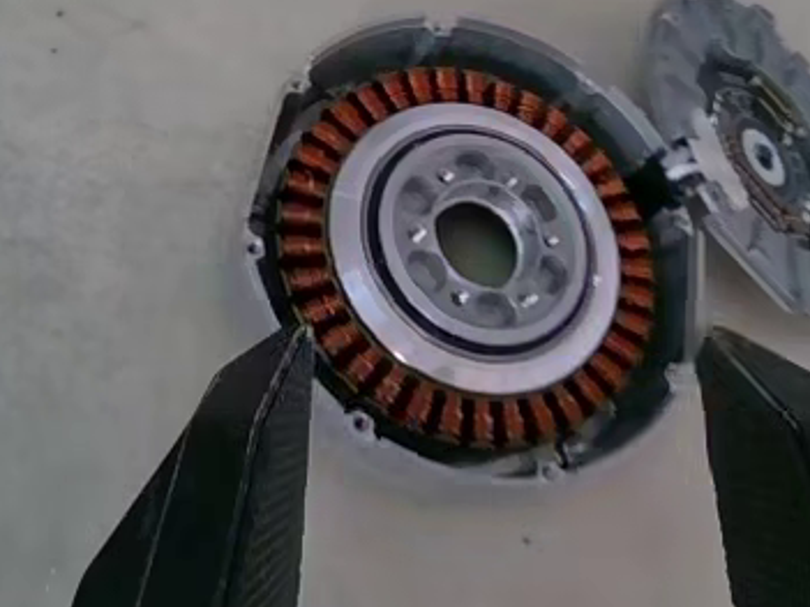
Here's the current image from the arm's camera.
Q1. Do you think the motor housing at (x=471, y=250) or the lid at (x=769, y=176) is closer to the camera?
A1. The motor housing is the nearer one.

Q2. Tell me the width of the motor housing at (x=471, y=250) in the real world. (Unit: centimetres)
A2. About 9.0 centimetres across.

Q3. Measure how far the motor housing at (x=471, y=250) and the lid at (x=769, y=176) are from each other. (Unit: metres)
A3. Approximately 0.083 metres.

